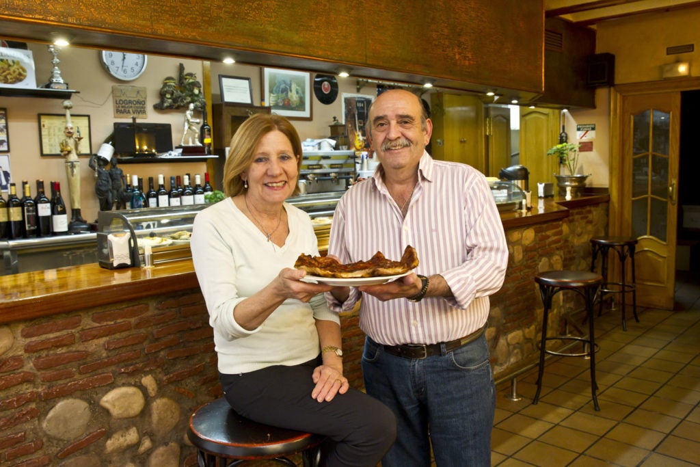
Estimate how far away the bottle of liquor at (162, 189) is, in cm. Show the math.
Edge pixels: (161, 174), (163, 207)
Physical size ≈ 32.0 cm
Apparent size = √((163 − 161)² + (207 − 174)²) = 33 px
Focal length ≈ 600 px
Depth = focal length × physical size ÷ apparent size = 600 × 32.0 ÷ 33 = 581.8 cm
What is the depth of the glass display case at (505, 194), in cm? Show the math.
Edge pixels: (493, 195), (526, 195)
Physical size ≈ 29.3 cm
Apparent size = 526 − 493 = 33 px
Depth = focal length × physical size ÷ apparent size = 600 × 29.3 ÷ 33 = 532.7 cm
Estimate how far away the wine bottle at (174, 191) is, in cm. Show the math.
Edge pixels: (173, 176), (174, 206)
Physical size ≈ 30.0 cm
Apparent size = √((174 − 173)² + (206 − 176)²) = 30 px
Depth = focal length × physical size ÷ apparent size = 600 × 30.0 ÷ 30 = 600.0 cm
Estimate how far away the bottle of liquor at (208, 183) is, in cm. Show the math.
Edge pixels: (205, 172), (211, 192)
Physical size ≈ 21.6 cm
Apparent size = √((211 − 205)² + (192 − 172)²) = 21 px
Depth = focal length × physical size ÷ apparent size = 600 × 21.6 ÷ 21 = 617.1 cm
